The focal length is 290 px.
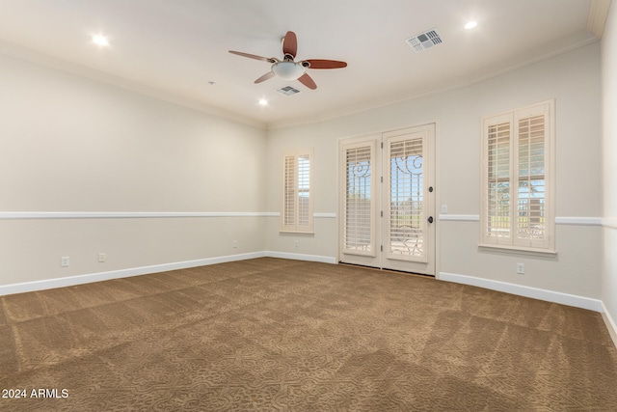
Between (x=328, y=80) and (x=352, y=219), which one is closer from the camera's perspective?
(x=328, y=80)

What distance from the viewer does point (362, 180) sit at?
545 centimetres

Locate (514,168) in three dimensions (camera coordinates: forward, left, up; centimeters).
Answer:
(370, -259, 47)

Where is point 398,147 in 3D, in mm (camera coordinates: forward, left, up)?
(5000, -1537, 1003)

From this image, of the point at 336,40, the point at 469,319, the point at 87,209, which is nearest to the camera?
the point at 469,319

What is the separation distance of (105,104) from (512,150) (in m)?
5.66

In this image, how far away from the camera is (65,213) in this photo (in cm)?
394

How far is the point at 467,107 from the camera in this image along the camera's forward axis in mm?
4246

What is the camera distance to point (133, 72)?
13.9 ft

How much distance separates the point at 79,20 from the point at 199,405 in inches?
150

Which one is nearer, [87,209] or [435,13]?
[435,13]

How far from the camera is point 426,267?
183 inches

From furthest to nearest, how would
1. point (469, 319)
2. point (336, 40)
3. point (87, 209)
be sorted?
point (87, 209), point (336, 40), point (469, 319)

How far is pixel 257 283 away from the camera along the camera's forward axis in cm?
420

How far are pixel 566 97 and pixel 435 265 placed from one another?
2.65 meters

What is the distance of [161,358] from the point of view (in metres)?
2.03

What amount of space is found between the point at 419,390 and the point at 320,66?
3078 mm

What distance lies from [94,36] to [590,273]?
608 cm

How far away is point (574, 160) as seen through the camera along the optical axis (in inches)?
128

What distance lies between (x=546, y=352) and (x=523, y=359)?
0.85 feet

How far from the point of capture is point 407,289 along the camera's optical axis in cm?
388

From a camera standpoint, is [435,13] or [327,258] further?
[327,258]

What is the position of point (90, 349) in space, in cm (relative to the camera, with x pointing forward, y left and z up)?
(216, 161, -106)
